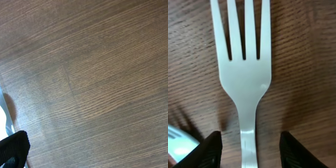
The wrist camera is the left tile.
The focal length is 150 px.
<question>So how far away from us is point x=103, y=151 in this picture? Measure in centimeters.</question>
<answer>24.3 cm.</answer>
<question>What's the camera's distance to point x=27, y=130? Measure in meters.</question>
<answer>0.278 m.</answer>
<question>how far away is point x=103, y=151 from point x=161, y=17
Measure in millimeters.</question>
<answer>232 mm.</answer>
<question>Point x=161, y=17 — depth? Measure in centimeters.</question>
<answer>22.4 cm.</answer>
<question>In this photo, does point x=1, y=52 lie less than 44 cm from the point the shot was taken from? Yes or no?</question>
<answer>Yes.</answer>
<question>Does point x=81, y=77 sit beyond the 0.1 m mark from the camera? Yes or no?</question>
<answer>Yes.</answer>
